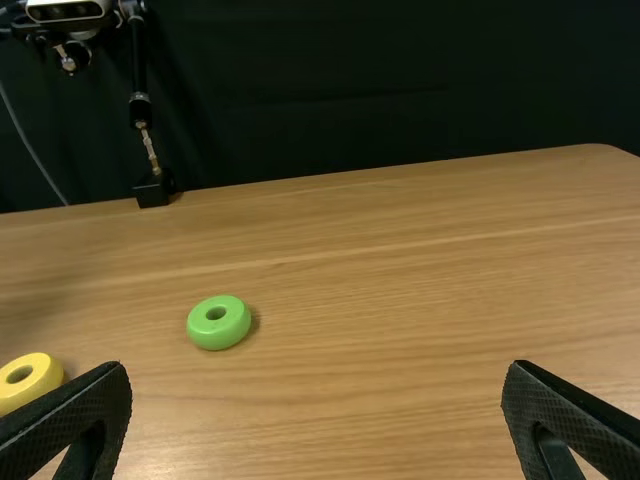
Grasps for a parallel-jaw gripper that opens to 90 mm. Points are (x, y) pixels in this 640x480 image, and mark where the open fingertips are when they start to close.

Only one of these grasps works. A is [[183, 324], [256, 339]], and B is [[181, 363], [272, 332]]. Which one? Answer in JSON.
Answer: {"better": "A", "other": "slips"}

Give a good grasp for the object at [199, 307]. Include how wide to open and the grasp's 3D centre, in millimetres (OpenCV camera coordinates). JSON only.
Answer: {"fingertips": [[177, 343], [262, 313]], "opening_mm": 74, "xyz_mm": [-79, 74, 332]}

